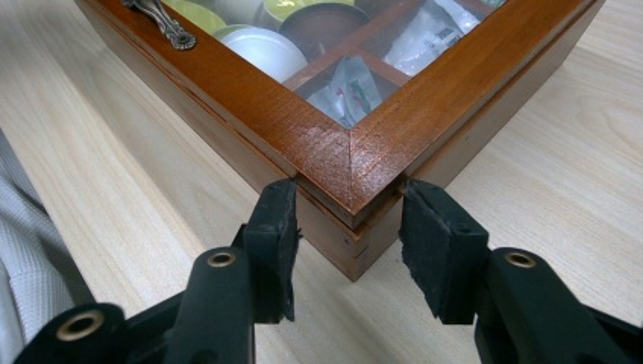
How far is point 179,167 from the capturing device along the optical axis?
0.18 m

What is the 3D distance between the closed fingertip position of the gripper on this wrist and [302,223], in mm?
25

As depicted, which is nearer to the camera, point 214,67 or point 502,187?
point 214,67

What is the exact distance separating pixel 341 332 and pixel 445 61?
4.31 inches

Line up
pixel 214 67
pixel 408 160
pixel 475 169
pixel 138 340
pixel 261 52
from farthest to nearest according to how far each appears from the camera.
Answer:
pixel 475 169, pixel 261 52, pixel 214 67, pixel 408 160, pixel 138 340

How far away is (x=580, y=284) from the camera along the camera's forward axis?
0.452 ft

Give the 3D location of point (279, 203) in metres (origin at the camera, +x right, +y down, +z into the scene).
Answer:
(-0.010, 0.005, 0.079)

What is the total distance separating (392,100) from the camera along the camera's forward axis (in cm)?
11.4

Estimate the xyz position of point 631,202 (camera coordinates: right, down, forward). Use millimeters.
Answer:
(147, 10, 155)

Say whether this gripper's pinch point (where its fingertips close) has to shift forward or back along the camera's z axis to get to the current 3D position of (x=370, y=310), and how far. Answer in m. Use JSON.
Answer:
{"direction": "forward", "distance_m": 0.025}

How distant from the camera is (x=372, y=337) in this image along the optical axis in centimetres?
13.2

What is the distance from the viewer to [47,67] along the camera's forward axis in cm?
24.1

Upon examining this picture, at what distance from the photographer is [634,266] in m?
0.14

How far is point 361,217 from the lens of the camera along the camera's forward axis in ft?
0.28

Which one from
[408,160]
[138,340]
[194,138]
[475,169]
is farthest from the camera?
[194,138]

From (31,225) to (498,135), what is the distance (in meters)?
0.32

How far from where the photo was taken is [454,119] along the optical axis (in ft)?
0.35

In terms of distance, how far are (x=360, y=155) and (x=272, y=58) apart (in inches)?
3.17

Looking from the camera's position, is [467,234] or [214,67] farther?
[214,67]

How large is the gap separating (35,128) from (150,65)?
108mm

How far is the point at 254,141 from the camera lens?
104 millimetres

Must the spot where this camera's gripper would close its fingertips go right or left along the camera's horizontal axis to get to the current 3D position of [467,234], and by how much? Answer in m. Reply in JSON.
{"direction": "right", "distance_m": 0.021}

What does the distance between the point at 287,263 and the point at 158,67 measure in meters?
0.13

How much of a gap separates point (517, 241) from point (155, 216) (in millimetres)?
176

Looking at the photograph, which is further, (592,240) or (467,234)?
(592,240)

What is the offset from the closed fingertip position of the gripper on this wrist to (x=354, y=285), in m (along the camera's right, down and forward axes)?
(0.006, 0.039, 0.031)

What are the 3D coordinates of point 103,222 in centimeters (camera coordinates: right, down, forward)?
(-11.2, 2.1, 16.9)
